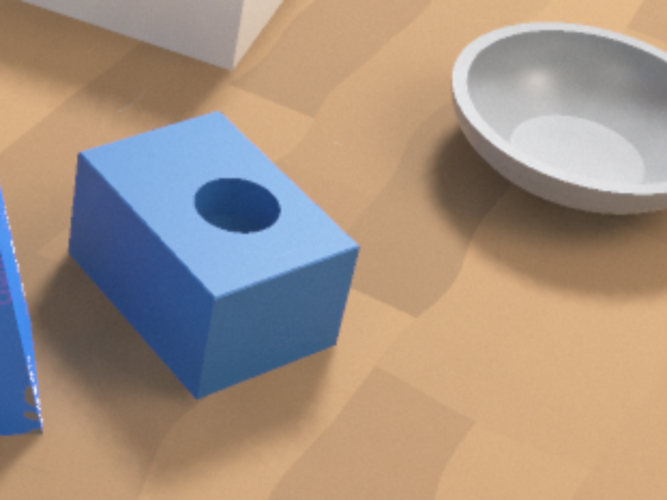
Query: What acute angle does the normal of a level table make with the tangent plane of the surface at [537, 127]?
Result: 88 deg
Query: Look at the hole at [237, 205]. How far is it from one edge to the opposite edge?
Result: 2 centimeters
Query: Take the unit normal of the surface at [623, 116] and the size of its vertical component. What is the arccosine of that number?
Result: 31 deg
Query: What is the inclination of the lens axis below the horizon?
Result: 39 deg
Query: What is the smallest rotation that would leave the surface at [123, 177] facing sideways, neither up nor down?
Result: 89 deg
